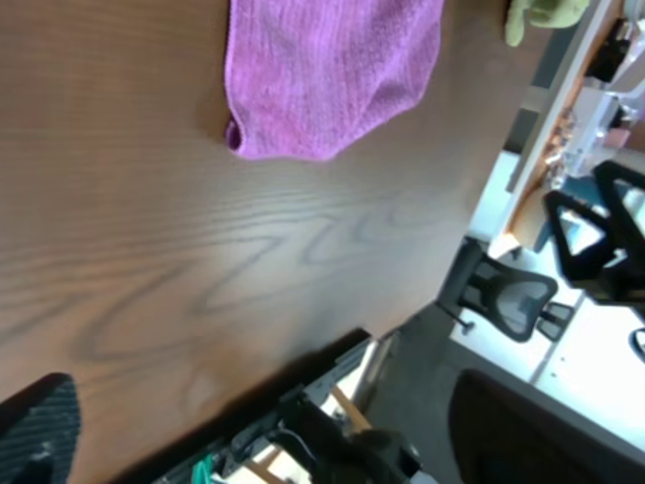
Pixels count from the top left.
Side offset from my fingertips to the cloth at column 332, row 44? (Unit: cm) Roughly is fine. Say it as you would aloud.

Right by six centimetres.

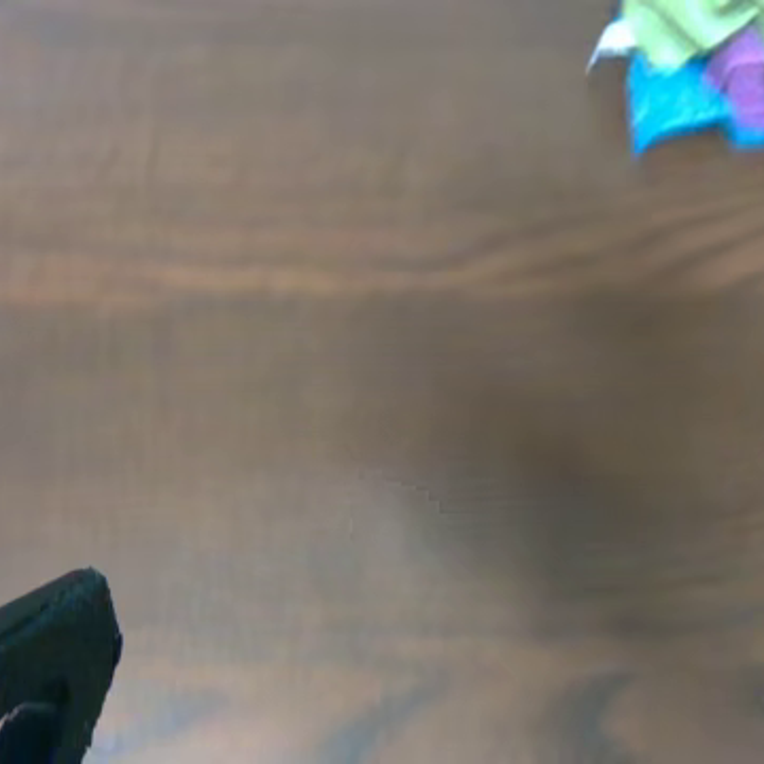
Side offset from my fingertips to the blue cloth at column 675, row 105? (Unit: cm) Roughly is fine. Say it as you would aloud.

Right by thirteen centimetres.

